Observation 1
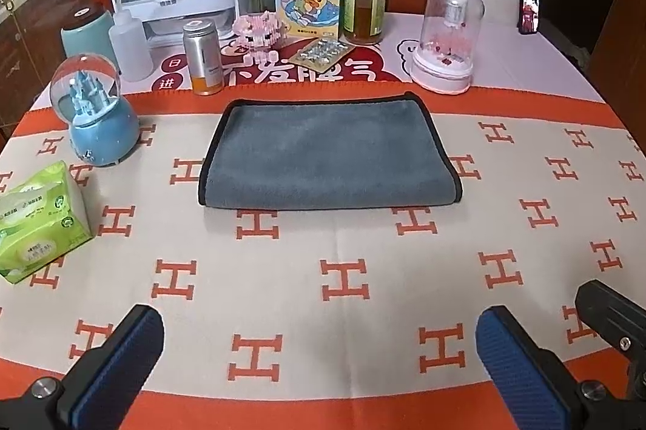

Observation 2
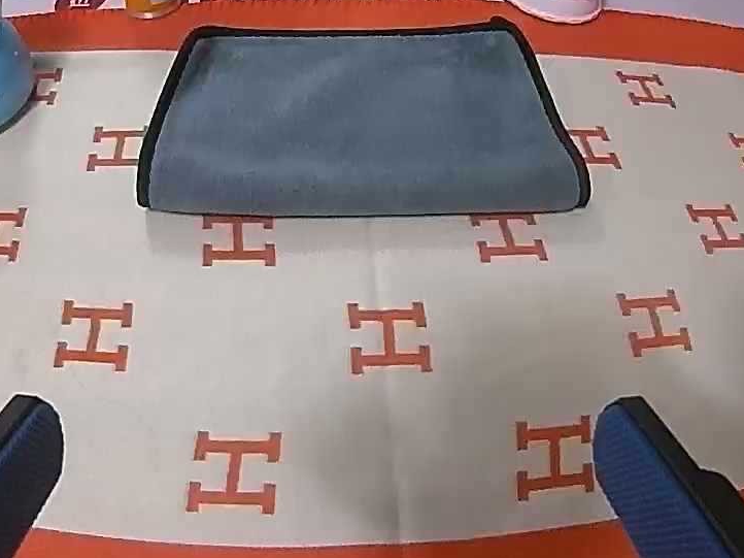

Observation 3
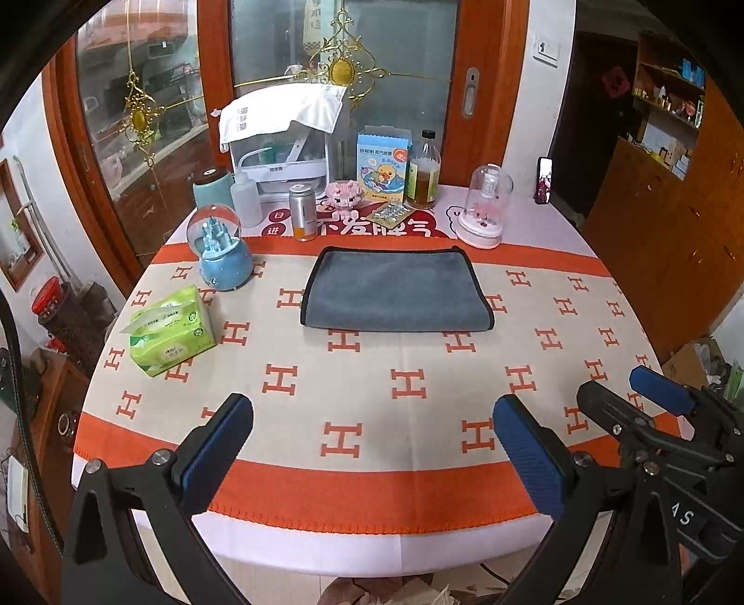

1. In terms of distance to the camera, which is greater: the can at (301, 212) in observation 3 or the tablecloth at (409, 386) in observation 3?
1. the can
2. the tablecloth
1
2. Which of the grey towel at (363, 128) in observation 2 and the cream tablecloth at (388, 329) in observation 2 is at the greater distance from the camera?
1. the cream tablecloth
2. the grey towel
2
